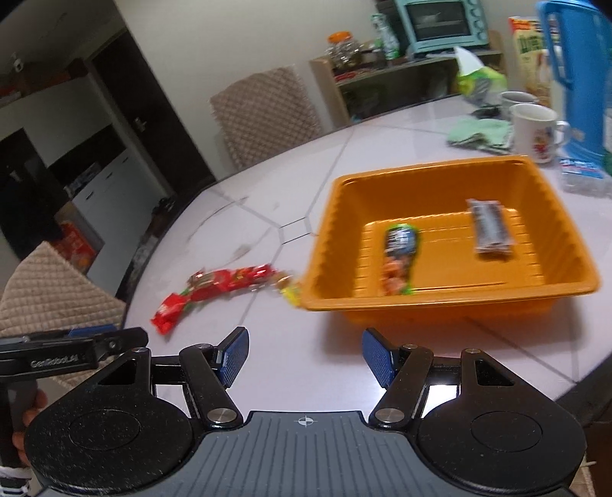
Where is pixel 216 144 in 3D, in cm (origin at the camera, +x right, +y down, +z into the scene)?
(-49.4, -66.3, 144.1)

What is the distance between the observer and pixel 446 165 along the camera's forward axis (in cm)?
31.2

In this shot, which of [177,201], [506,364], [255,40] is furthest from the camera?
[177,201]

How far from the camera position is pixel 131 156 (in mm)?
2558

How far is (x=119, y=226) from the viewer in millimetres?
2180

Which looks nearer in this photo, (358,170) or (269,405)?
(269,405)

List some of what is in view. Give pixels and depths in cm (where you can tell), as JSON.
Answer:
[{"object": "green-topped snack pack", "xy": [397, 256], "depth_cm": 29.5}, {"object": "orange tray", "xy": [451, 301], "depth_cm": 19.3}, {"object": "dark clear-wrapped bar", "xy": [489, 229]}]

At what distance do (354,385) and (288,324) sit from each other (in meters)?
0.111

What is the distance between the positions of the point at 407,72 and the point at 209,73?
1045 millimetres

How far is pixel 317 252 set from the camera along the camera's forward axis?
288 millimetres

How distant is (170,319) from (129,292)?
6.646ft

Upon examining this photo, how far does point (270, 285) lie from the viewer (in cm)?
38.3

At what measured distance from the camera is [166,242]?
0.623 meters

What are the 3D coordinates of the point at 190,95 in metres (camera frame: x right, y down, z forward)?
(-0.606, -0.888, 1.225)

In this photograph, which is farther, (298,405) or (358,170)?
(358,170)

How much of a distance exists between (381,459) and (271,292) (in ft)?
1.101

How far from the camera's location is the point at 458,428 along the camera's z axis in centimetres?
4.8

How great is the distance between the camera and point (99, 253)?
1.871 meters
